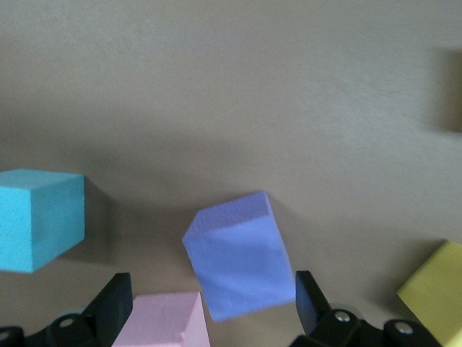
Does the direction the gripper faces take it within 41 mm of the purple block located at (x=233, y=242)? Yes
How much approach distance remains between the fingertips and the yellow cube in millimetres? Digits only. 33
How far is the yellow cube displaced vertically from the end effector's aim, in the end effector frame in millimetres? Digits only. Count up as positive. -30
Relative to where the hand is now, is the yellow cube left or right? right
What is the lateral distance, with direction, from the gripper tips to the pink block located at (x=162, y=319) in millimetres? Digits only. Count right as positive. -43
how much further forward from fingertips to the pink block located at (x=162, y=319)
(in millimetres) Digits only. 45
From where this photo was taken, how far away is the purple block located at (x=233, y=242) in millimetres? Digits only. 166
